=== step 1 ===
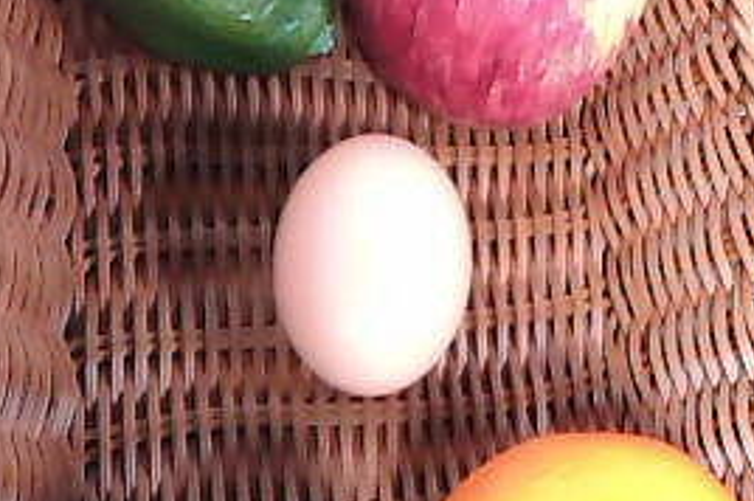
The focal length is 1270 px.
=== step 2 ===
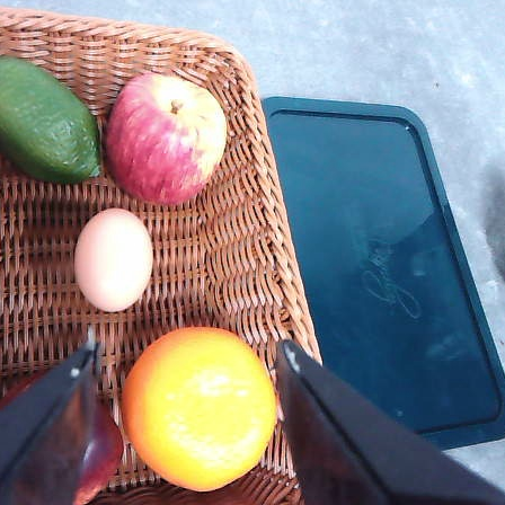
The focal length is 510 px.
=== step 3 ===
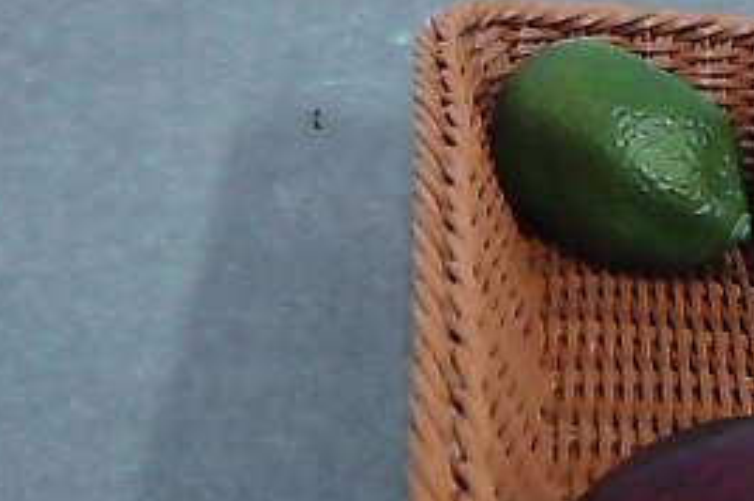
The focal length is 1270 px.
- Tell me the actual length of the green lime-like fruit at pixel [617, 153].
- 8.4 cm
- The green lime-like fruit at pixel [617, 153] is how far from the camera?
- 34.8 cm
